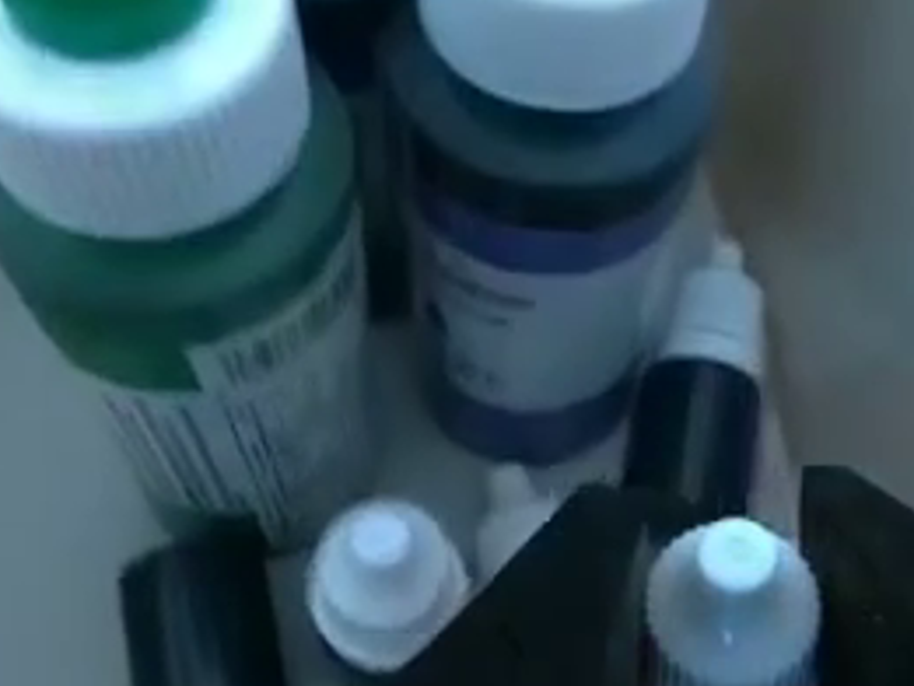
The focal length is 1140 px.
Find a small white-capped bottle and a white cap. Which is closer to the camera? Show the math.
Small white-capped bottle: at (509, 481), depth ≈ 16.2 cm
White cap: at (390, 579), depth ≈ 13.1 cm
Compare the depths: 13.1 < 16.2
Closer to the camera: white cap
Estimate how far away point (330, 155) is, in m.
0.104
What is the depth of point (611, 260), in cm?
12.2
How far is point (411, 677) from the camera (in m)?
0.066
